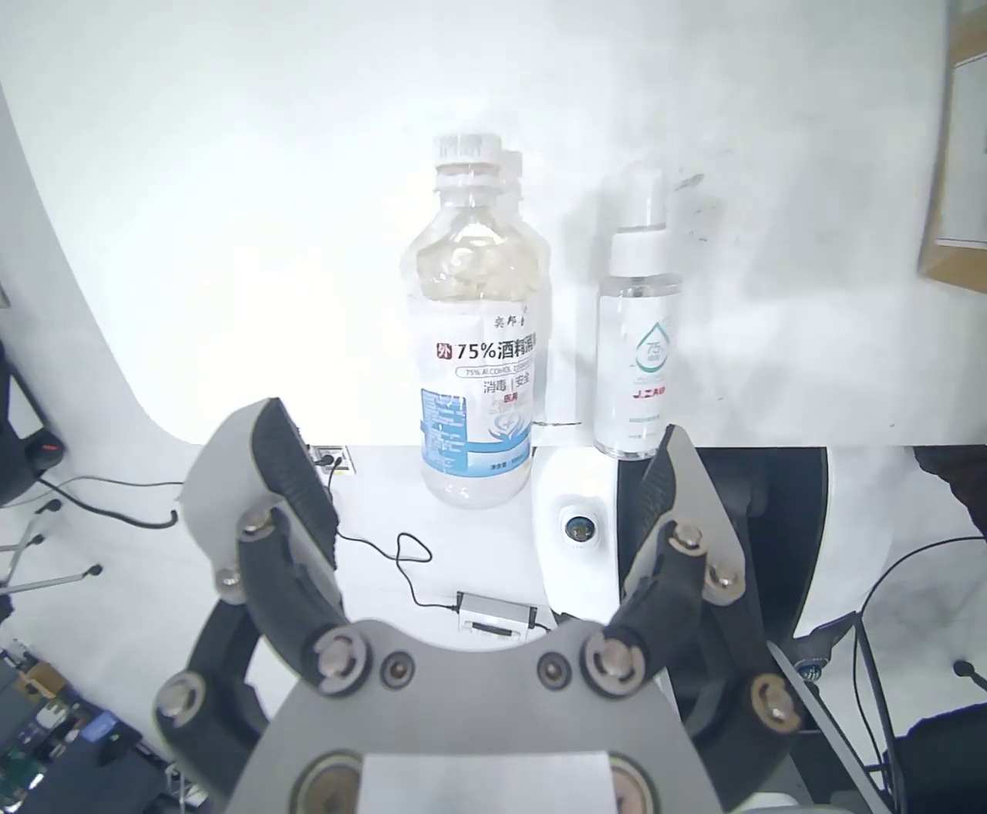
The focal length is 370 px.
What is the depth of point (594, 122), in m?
0.166
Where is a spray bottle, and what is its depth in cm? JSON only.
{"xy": [636, 361], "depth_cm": 17.5}
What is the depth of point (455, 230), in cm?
16.5
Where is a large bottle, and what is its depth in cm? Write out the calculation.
Location: (480, 371)
Opposite edges: (467, 132), (487, 507)
Size in the image = sqrt((487 - 467)^2 + (507 - 132)^2) = 376 px
Real size ≈ 17.8 cm
Depth = focal length * real size / size in the image = 370 * 17.8 / 376 = 17.5 cm
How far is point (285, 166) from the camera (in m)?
0.203
